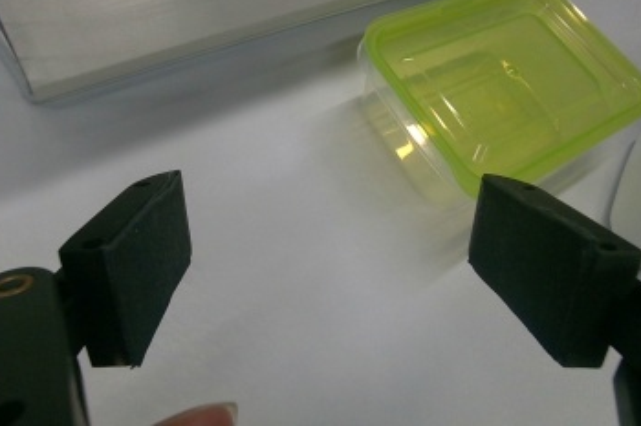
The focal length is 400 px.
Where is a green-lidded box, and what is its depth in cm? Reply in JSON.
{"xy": [510, 88], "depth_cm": 24.3}
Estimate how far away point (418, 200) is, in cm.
22.5
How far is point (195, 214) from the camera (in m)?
0.196
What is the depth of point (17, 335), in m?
0.057
